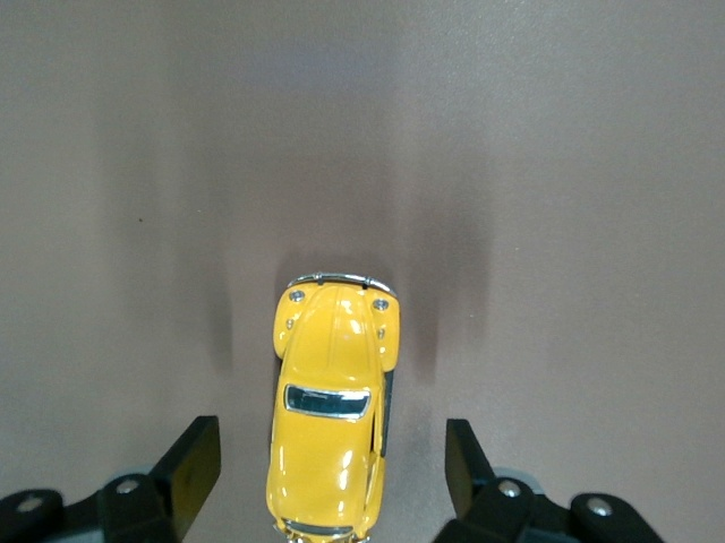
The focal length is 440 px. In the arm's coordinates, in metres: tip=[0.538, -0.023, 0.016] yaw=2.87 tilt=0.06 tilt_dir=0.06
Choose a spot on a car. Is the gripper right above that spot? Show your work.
Car: at (330, 396)
Spot straight below the gripper: (336, 432)
Error right in the image ≈ 0.000 m
Error up in the image ≈ 0.020 m
Image right, in the arm's axes = (cos(yaw), sin(yaw)) = (cos(2.87), sin(2.87)) = (-0.963, 0.268)
Image up, in the arm's axes = (-sin(yaw), cos(yaw)) = (-0.268, -0.963)
Move = error right × image right + error up × image up = 0.000 × (-0.963, 0.268) + 0.020 × (-0.268, -0.963) = (-0.005, -0.019) m
Target = tip + move = (0.538, -0.023) + (-0.005, -0.019) = (0.533, -0.042) m
Length of the move = √((-0.005)² + (-0.019)²) = 0.01965 m
Lined up (within 0.02 m)? 0.01965 < 0.02, so yes
